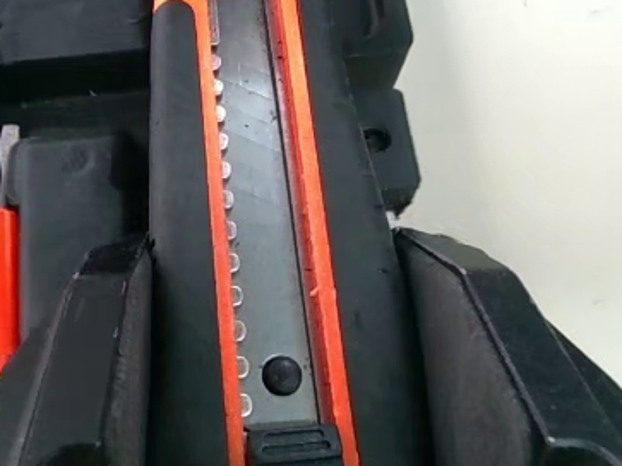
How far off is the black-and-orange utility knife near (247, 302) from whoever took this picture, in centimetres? I'd estimate 8.6 cm.
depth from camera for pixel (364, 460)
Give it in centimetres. Depth: 7.7 cm.
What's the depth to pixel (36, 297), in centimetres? The camera is 10.6 cm from pixel (36, 297).
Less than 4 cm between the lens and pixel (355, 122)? no
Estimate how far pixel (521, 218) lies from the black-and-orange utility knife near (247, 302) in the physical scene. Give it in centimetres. Looks like 7.4 cm.
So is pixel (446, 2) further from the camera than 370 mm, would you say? no
